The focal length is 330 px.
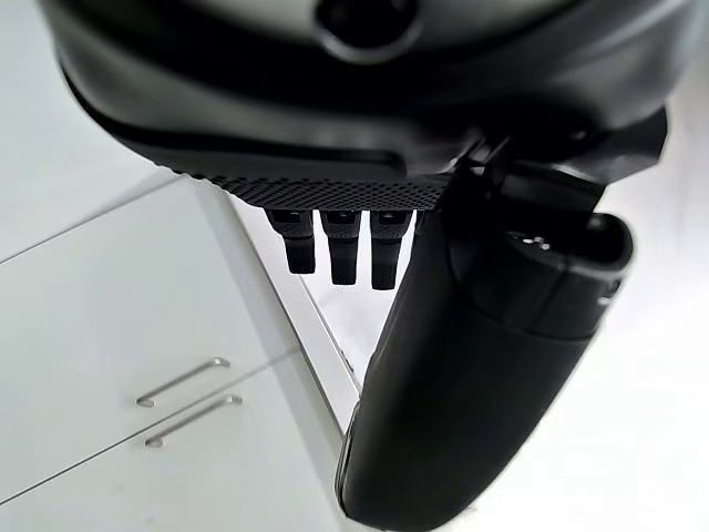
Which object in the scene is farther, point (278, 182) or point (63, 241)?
point (63, 241)

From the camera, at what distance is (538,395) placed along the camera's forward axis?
63 millimetres

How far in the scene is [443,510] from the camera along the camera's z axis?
85 millimetres

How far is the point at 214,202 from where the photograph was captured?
59.3 cm

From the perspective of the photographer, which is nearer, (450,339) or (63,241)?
(450,339)

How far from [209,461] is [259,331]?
0.177 meters

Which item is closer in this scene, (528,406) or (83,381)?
(528,406)

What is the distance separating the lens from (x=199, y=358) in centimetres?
49.3

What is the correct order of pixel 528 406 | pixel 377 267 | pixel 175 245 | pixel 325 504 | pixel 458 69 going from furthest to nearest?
1. pixel 175 245
2. pixel 325 504
3. pixel 377 267
4. pixel 528 406
5. pixel 458 69

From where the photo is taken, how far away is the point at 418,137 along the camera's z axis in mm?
53

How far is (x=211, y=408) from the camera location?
0.465 m

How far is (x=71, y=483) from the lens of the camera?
437mm

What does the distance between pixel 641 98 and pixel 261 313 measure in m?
0.511

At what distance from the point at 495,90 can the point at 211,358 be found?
53.1 centimetres

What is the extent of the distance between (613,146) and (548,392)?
4.4 cm

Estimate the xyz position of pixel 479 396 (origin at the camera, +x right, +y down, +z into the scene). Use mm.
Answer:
(21, 22, 64)

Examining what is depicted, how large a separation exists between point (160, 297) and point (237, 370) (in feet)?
0.595

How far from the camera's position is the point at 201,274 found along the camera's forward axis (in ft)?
1.790

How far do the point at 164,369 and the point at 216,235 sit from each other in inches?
8.83

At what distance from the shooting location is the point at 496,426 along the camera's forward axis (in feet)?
0.224

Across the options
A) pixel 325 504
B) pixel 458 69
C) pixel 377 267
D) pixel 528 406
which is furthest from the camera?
pixel 325 504

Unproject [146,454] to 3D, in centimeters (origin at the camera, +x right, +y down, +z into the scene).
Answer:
(-29.7, 23.5, 44.8)

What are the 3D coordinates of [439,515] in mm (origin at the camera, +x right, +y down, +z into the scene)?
(18, 61, 87)
